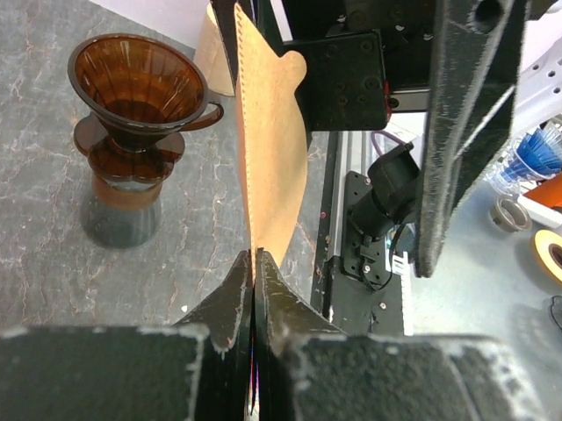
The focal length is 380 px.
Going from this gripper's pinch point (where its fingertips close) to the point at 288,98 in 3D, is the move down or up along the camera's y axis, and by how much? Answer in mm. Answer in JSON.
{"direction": "up", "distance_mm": 67}

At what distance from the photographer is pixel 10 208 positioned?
0.40 metres

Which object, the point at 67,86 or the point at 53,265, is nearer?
the point at 53,265

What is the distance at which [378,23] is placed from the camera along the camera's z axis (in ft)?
0.50

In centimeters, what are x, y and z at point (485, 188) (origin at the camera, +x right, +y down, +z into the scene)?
(42.4, -4.7, 81.1)

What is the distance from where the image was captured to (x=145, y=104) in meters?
0.35

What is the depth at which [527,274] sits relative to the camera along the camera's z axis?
705 mm

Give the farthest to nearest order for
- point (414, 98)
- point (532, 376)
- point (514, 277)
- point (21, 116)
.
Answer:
point (514, 277)
point (532, 376)
point (21, 116)
point (414, 98)

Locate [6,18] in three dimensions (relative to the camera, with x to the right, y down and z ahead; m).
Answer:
(-0.407, -0.285, 0.534)

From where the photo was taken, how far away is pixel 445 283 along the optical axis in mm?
609

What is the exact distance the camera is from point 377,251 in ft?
1.87

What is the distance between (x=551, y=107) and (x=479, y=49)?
1.241 ft

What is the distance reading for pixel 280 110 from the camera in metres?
0.15

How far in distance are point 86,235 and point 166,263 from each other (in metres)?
0.09

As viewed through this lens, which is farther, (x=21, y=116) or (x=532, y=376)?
(x=532, y=376)

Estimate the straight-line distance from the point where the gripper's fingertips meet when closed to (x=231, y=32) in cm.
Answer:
9.1

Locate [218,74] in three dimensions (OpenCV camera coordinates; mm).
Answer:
(-102, -220, 609)

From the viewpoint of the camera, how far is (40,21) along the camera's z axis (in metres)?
0.56

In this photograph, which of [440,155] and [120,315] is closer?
[440,155]

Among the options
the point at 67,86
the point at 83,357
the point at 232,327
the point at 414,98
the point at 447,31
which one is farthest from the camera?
the point at 67,86

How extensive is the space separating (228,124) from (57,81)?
25.2cm

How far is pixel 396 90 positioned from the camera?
0.593 ft

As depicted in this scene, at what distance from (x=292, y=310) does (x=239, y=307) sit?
0.041 ft

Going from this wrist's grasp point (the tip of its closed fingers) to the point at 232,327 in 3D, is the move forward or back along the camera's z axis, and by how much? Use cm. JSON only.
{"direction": "back", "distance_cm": 7.3}

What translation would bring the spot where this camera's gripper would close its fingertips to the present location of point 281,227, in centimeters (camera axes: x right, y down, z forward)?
(1.0, -1.1, 2.0)

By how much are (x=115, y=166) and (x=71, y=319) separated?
0.17 meters

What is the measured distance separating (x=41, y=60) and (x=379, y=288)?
0.58 meters
